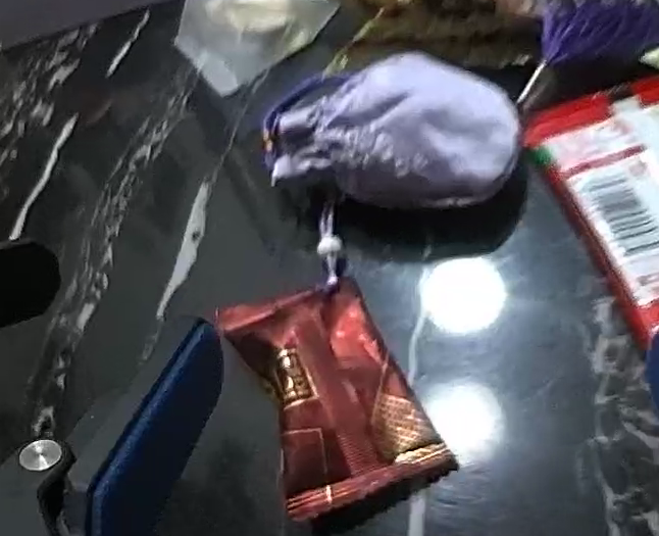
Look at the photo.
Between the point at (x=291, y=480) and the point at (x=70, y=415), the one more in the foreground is the point at (x=291, y=480).
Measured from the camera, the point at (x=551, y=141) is 187 mm away.
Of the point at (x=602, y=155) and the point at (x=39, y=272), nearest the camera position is the point at (x=39, y=272).
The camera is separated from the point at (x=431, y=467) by 145 mm.
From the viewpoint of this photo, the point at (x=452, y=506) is 143 mm away.
